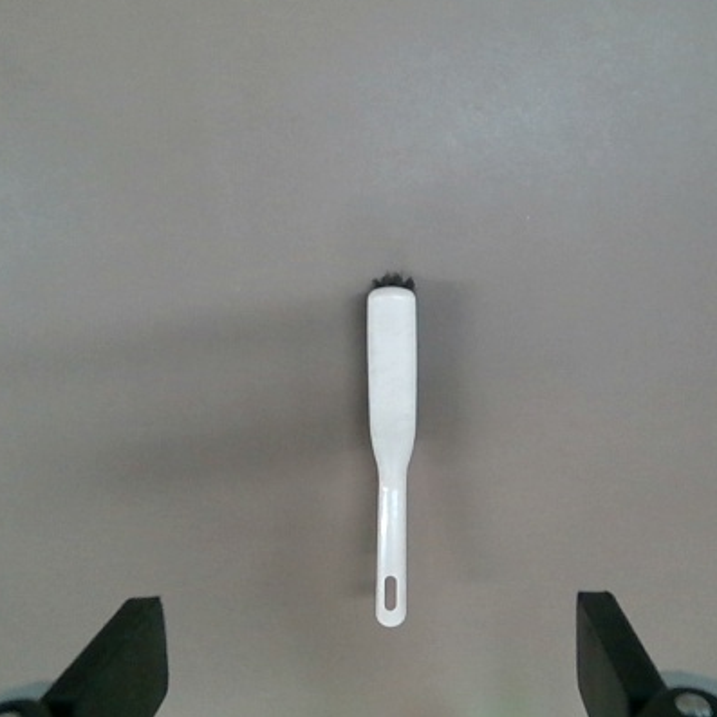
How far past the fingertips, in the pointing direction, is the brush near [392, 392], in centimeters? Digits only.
40.7

